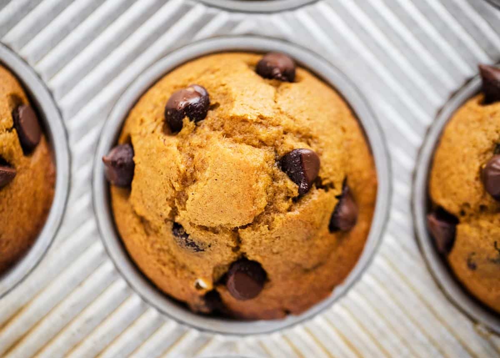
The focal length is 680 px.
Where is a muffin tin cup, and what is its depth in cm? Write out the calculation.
Pixel: (116, 128)
Edge pixels: (130, 284), (342, 74)
Size in the image = sqrt((342 - 130)^2 + (284 - 74)^2) = 298 px
Actual size ≈ 7.8 cm
Depth = focal length * actual size / size in the image = 680 * 7.8 / 298 = 17.8 cm
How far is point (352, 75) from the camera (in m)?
0.179
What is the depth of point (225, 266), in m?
0.159
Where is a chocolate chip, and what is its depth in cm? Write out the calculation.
Pixel: (344, 212)
Edge pixels: (340, 230), (346, 181)
Size in the image = sqrt((346 - 340)^2 + (230 - 181)^2) = 49 px
Actual size ≈ 1.2 cm
Depth = focal length * actual size / size in the image = 680 * 1.2 / 49 = 16.7 cm
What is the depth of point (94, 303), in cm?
17.6
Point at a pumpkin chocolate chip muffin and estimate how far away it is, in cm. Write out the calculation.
Pixel: (243, 185)
Edge pixels: (153, 87), (335, 285)
Size in the image = sqrt((335 - 153)^2 + (285 - 87)^2) = 269 px
Actual size ≈ 6.3 cm
Depth = focal length * actual size / size in the image = 680 * 6.3 / 269 = 15.9 cm
